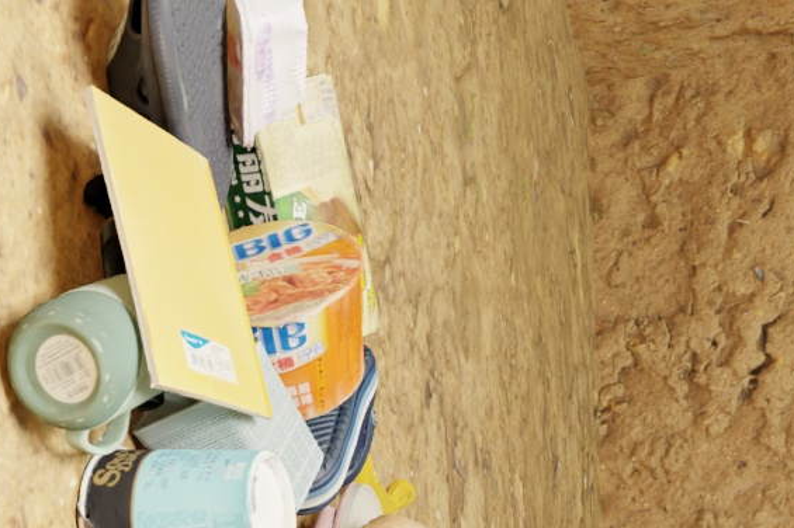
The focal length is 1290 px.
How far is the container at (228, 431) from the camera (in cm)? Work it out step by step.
Endpoints: (137, 442), (272, 364)
Physical size: about 11.4 cm
Apparent size = sqrt((272 - 137)^2 + (442 - 364)^2) = 156 px
Distance from the camera = focal length * physical size / apparent size = 1290 * 11.4 / 156 = 94.3 cm
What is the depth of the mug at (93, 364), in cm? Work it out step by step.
Endpoints: (61, 294), (108, 453)
Physical size: about 10.5 cm
Apparent size = sqrt((108 - 61)^2 + (453 - 294)^2) = 166 px
Distance from the camera = focal length * physical size / apparent size = 1290 * 10.5 / 166 = 81.6 cm
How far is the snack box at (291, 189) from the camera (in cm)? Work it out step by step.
Endpoints: (314, 74), (368, 335)
Physical size: about 23.7 cm
Apparent size = sqrt((368 - 314)^2 + (335 - 74)^2) = 267 px
Distance from the camera = focal length * physical size / apparent size = 1290 * 23.7 / 267 = 114.5 cm
